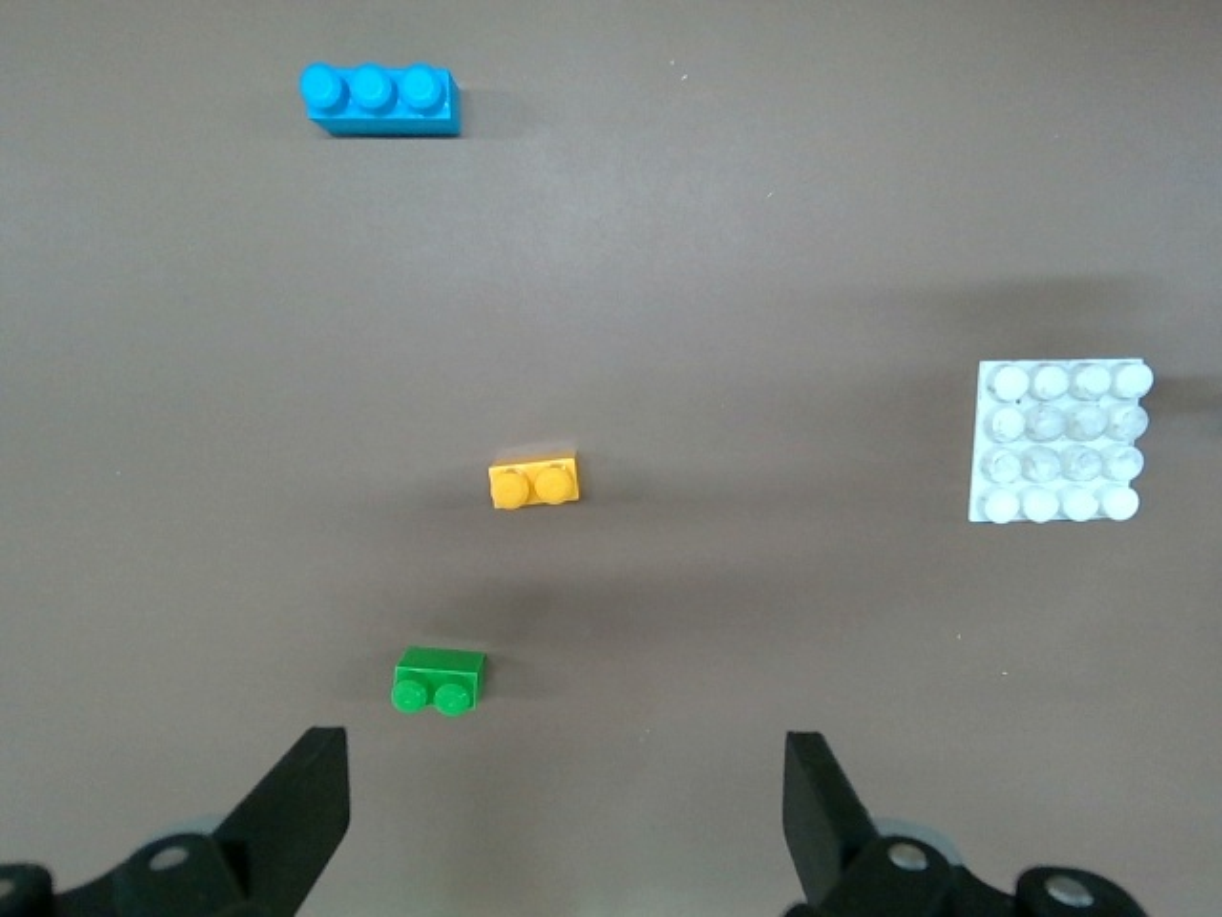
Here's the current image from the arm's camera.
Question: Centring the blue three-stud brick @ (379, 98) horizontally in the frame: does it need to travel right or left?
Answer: right

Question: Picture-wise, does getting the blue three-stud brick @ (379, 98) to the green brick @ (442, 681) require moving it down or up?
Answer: down

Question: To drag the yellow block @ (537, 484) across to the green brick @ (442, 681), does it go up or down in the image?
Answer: down

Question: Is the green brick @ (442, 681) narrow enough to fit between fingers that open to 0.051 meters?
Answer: no

